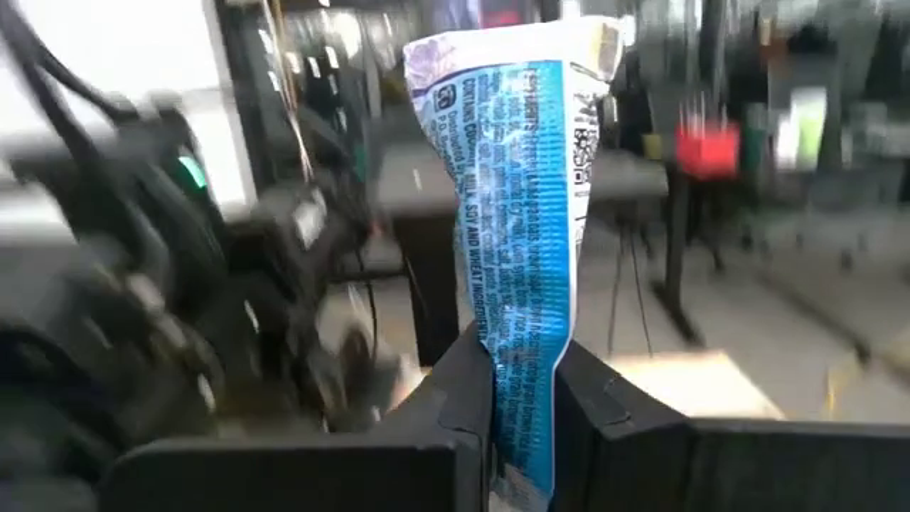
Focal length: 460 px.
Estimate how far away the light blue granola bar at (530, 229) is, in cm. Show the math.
True size ≈ 7.2 cm
Endpoints: (510, 28), (555, 461)
Size in the image = √((555 − 510)² + (461 − 28)²) = 435 px
Distance = focal length × true size / size in the image = 460 × 7.2 / 435 = 7.6 cm
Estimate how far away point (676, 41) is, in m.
2.844
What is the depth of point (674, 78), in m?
2.902
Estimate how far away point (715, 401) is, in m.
0.426
